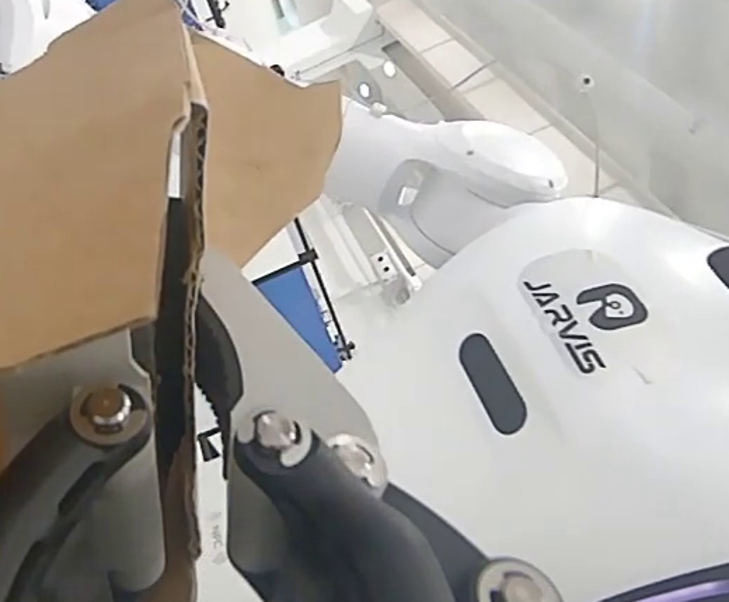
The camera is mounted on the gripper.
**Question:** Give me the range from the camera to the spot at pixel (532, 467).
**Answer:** The camera is 15.8 in from the spot at pixel (532, 467).

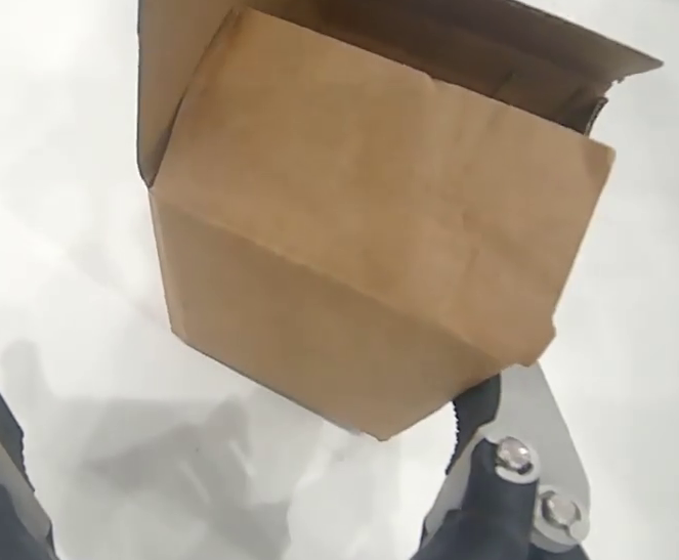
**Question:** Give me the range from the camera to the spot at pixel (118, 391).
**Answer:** The camera is 5.6 in from the spot at pixel (118, 391).

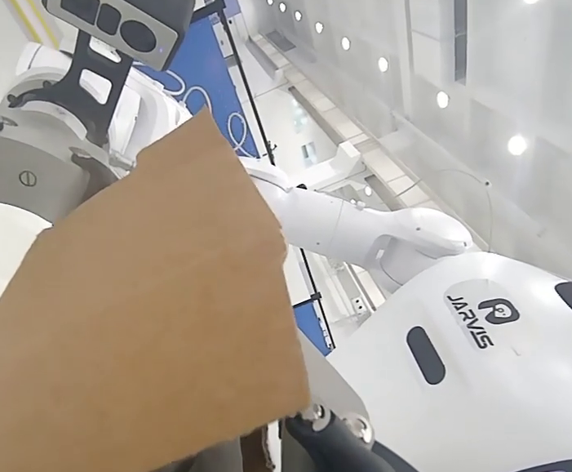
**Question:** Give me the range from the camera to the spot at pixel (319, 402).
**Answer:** The camera is 3.4 in from the spot at pixel (319, 402).

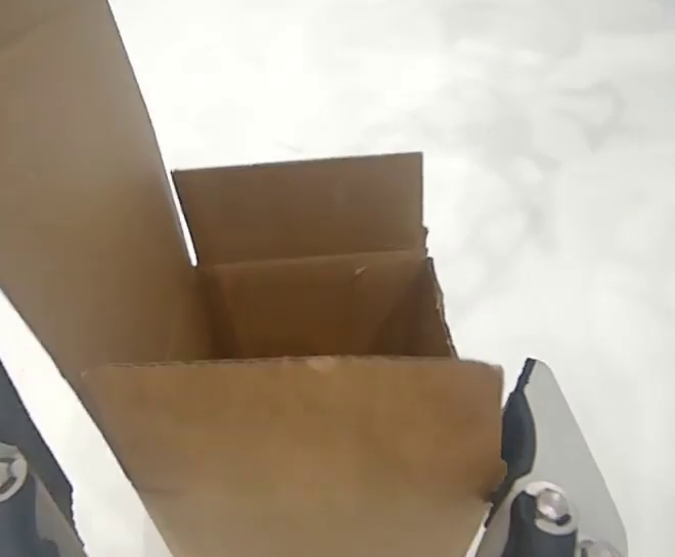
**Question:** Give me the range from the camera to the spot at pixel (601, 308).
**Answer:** The camera is 9.8 in from the spot at pixel (601, 308).

